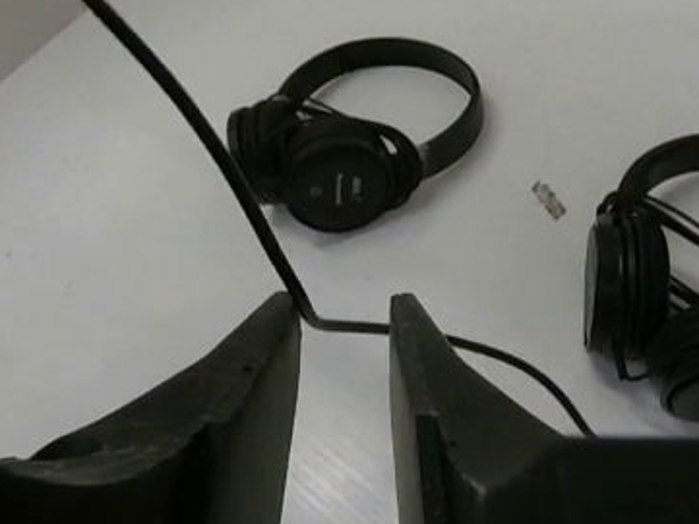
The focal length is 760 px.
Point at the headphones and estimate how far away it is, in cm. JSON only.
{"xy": [339, 169], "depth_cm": 44.6}
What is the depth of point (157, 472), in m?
0.063
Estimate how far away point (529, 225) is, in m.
0.443
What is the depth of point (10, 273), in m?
0.552
